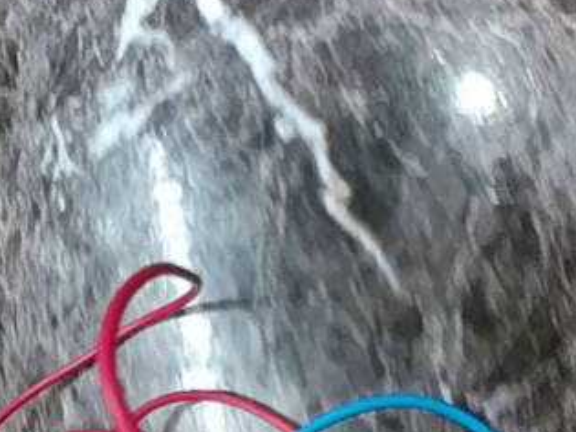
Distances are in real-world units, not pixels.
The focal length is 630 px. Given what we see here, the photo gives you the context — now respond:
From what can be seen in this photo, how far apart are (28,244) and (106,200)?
0.076 ft

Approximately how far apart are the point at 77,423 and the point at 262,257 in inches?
2.00

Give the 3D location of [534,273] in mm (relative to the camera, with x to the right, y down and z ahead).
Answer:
(39, 9, 93)

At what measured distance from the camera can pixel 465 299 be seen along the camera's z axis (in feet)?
0.314

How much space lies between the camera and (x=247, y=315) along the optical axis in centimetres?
10.8

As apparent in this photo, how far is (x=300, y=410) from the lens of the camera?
0.101 m

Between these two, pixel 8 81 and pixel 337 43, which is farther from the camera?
pixel 8 81

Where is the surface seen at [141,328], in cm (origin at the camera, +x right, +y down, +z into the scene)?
(-2.8, 2.1, 11.4)

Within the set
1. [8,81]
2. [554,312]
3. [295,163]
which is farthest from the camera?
[8,81]

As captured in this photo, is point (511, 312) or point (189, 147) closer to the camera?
point (511, 312)

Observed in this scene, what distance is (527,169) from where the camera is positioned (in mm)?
97

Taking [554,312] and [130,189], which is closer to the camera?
[554,312]

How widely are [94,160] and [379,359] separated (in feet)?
0.242

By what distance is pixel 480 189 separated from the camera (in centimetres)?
9.9

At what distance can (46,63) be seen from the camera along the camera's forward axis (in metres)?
0.144

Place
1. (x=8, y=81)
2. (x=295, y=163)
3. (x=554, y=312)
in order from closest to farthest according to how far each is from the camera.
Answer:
(x=554, y=312)
(x=295, y=163)
(x=8, y=81)

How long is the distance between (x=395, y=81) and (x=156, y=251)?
55 mm

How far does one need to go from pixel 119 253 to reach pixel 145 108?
0.101 feet

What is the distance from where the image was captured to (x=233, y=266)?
0.112 metres

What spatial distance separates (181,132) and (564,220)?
0.073 m

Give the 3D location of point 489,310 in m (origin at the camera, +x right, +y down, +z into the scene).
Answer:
(0.032, 0.014, 0.094)

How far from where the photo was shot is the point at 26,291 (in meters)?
0.128

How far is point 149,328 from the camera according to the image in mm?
115
